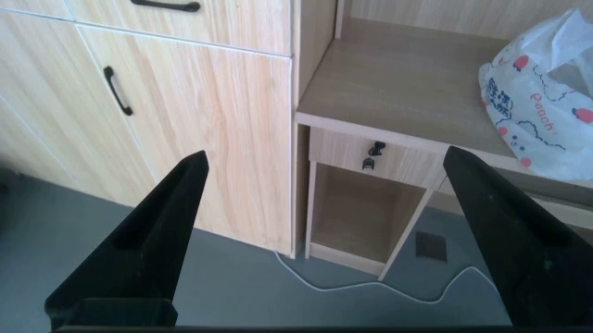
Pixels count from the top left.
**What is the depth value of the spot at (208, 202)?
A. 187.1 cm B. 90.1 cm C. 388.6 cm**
B.

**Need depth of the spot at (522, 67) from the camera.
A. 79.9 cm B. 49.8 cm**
B.

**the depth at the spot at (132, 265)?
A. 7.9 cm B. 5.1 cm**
A.

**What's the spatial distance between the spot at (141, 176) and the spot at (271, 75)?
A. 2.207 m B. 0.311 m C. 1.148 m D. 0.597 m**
D.

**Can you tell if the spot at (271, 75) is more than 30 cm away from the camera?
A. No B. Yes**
B.

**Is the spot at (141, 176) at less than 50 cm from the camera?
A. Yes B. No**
B.

